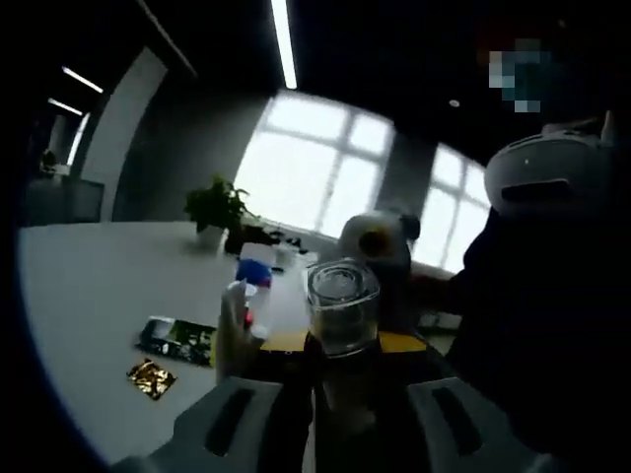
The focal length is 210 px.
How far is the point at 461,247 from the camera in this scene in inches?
106.22

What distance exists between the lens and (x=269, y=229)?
5.344 feet

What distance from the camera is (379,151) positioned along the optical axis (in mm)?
2483

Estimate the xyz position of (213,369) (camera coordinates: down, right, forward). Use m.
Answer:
(0.204, -0.199, 0.248)

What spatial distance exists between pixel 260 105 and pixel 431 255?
3.043 meters

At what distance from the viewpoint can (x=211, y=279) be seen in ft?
1.942

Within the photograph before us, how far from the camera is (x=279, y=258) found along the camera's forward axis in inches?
45.38

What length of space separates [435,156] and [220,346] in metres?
3.072

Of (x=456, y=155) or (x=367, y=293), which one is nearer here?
(x=367, y=293)

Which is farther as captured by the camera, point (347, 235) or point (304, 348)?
point (347, 235)

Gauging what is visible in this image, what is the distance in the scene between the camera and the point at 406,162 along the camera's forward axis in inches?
97.56

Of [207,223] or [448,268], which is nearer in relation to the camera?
[207,223]

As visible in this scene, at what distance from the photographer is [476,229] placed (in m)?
2.704

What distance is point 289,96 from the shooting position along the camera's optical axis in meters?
2.226

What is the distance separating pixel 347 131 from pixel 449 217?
179.7 cm

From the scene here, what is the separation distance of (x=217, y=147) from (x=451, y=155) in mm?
3187

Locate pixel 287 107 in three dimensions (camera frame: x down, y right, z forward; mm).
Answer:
(-1745, -637, 2250)

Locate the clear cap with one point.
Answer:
(339, 303)
